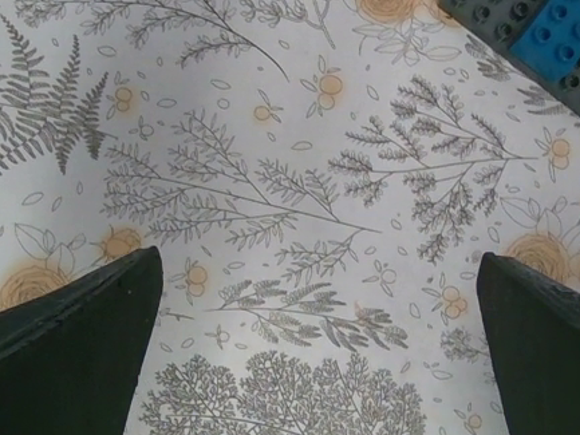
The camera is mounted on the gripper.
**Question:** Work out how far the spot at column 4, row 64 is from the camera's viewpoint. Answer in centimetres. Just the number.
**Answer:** 33.0

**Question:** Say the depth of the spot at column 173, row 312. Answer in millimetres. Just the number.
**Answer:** 324

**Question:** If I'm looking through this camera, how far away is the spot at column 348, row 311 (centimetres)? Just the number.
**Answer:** 32.3

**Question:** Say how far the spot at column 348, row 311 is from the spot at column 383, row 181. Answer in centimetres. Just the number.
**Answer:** 7.6

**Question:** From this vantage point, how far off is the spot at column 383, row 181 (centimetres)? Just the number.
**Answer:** 32.5

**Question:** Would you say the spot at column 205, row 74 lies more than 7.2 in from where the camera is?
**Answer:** yes

